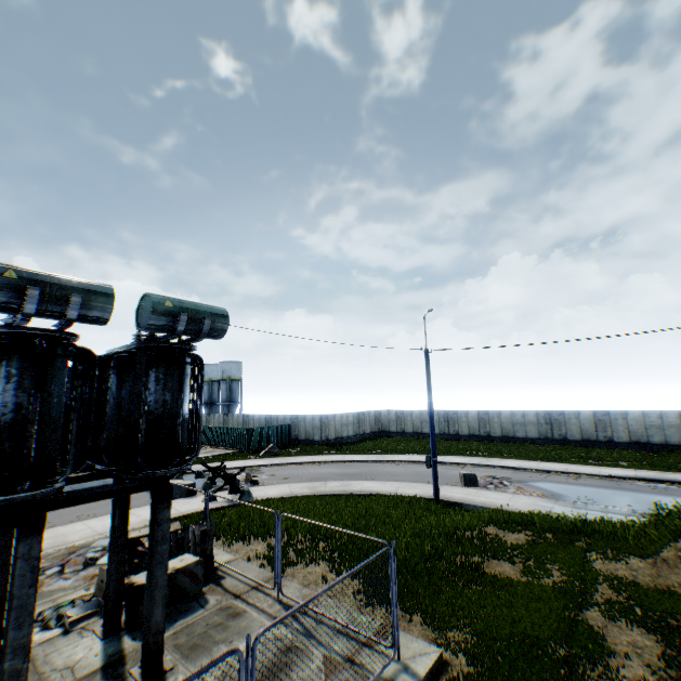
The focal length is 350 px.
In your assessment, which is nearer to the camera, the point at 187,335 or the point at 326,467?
the point at 187,335

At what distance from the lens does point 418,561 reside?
34.2ft

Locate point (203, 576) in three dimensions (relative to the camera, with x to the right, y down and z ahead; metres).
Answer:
(-4.22, 7.26, 10.65)

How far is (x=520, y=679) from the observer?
6.41m

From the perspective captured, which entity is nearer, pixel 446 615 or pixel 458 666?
pixel 458 666

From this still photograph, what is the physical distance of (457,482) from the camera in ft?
72.4

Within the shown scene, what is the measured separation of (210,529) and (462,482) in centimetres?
1488

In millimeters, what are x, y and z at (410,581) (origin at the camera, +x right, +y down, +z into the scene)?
(1921, 6617, 9485)

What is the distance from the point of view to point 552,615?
7859mm

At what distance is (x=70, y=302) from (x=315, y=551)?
10620 millimetres

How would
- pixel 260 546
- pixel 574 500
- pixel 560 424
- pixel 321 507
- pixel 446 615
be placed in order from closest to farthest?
pixel 446 615 → pixel 260 546 → pixel 321 507 → pixel 574 500 → pixel 560 424

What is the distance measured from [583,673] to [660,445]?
33.9 m

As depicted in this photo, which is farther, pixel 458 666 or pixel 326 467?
pixel 326 467

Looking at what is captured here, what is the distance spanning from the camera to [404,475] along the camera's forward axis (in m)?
24.3

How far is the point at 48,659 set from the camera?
7.34 metres

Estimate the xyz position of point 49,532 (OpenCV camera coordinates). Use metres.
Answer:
(-12.36, 8.16, 14.74)

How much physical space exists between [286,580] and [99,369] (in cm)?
789

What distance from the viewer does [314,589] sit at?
1001cm

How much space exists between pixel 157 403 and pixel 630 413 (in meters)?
39.5

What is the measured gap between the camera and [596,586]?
28.6 feet

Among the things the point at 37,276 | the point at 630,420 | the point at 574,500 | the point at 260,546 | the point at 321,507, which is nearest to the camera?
the point at 37,276

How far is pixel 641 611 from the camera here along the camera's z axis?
25.1ft

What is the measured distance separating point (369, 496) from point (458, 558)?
7927mm
